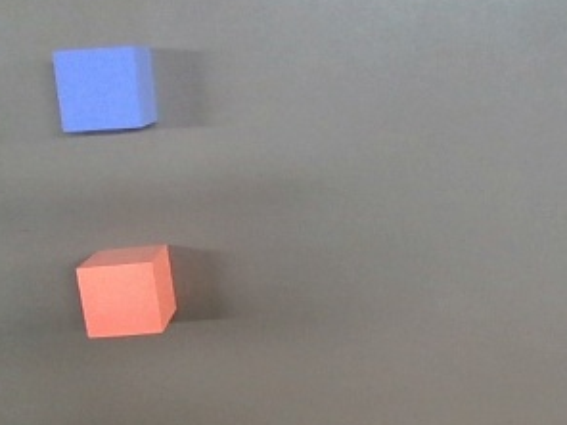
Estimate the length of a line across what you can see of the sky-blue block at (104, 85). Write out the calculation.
True size ≈ 5.8 cm
Opposite edges: (102, 49), (108, 129)
Size in the image = √((108 - 102)² + (129 - 49)²) = 80 px
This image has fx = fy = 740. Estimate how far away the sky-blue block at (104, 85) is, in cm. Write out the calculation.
Distance from the camera = focal length · true size / size in the image = 740 · 5.8 / 80 = 53.6 cm
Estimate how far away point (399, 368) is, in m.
0.677
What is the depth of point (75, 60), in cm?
54.4
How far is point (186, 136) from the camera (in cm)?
61.9
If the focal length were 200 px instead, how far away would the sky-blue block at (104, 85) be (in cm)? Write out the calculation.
Distance from the camera = focal length · true size / size in the image = 200 · 5.8 / 80 = 14.5 cm
